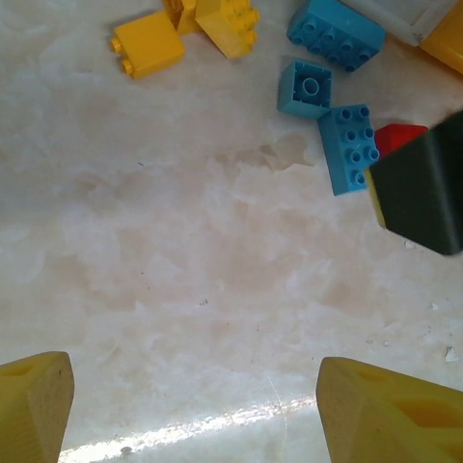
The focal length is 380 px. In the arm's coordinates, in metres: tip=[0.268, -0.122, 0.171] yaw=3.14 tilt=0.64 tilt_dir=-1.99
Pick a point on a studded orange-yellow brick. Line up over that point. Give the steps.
Studded orange-yellow brick: pixel (229, 21)
Spot straight below the gripper: (124, 315)
Offset right in the picture ~ 0.056 m
Offset up in the picture ~ 0.187 m
Picture right, in the arm's axes = (cos(yaw), sin(yaw)) = (cos(3.14), sin(3.14)) = (-1.000, 0.002)
Picture up, in the arm's axes = (-sin(yaw), cos(yaw)) = (-0.002, -1.000)
Move = offset right * picture right + offset up * picture up = 0.056 * (-1.000, 0.002) + 0.187 * (-0.002, -1.000) = (-0.056, -0.187) m
Goal = tip + move = (0.268, -0.122) + (-0.056, -0.187) = (0.212, -0.309) m
Length of the move = sqrt((-0.056)**2 + (-0.187)**2) = 0.195 m
Lined up before the move (within 0.02 m)? 0.195 >= 0.02, so no
